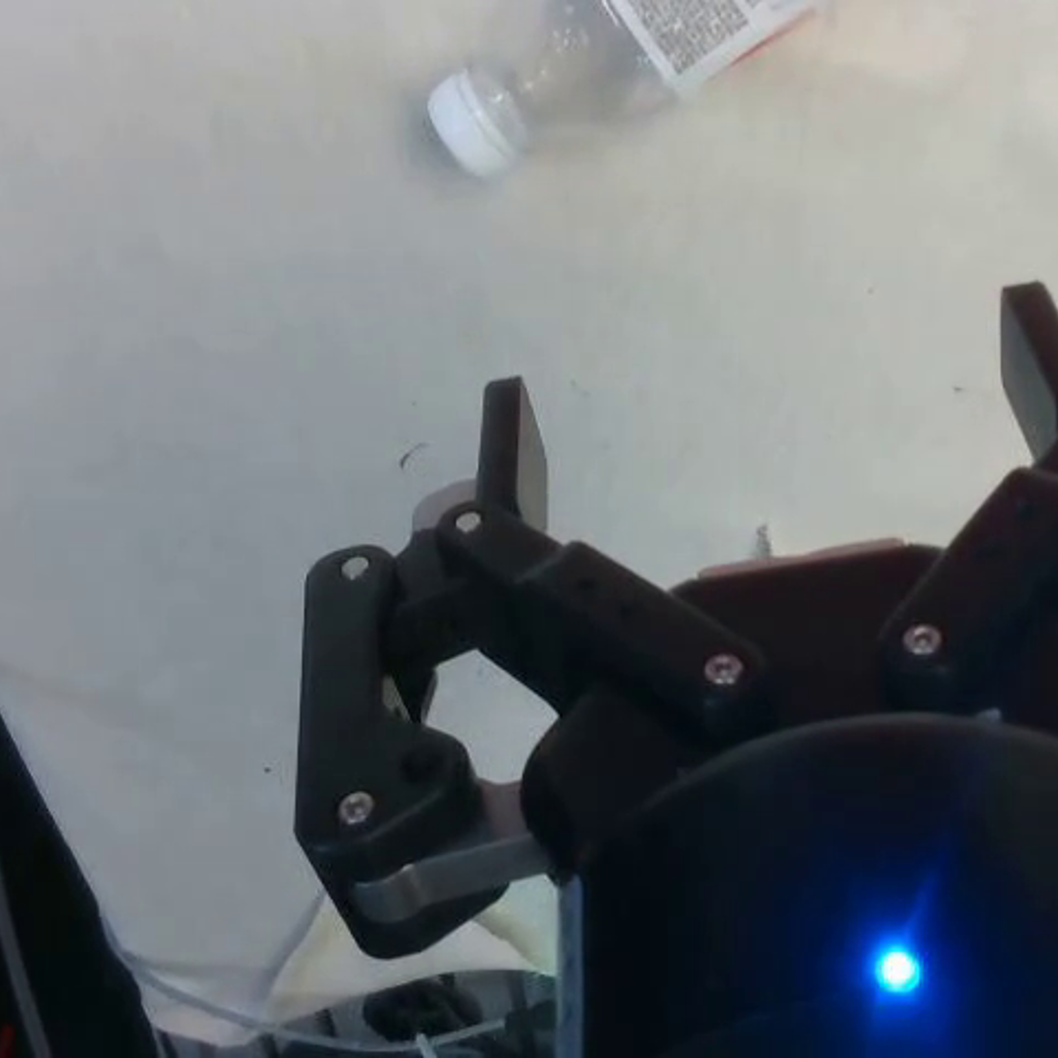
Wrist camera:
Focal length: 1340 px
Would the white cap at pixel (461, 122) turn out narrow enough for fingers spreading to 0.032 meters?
Yes.
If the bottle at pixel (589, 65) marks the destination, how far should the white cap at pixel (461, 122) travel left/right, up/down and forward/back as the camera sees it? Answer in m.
0.040 right, 0.030 up, 0.032 forward
